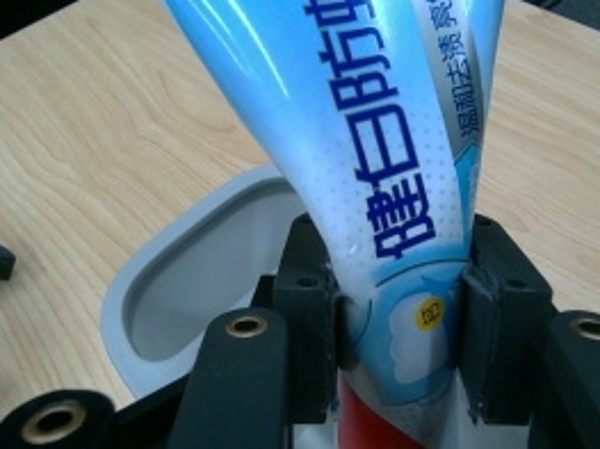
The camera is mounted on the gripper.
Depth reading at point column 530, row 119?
29.5 centimeters
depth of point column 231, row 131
33.3 centimeters
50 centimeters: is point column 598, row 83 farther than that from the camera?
no
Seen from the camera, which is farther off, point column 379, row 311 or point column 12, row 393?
point column 12, row 393
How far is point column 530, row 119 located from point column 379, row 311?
26.3 centimeters
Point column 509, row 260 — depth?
8.0 centimeters
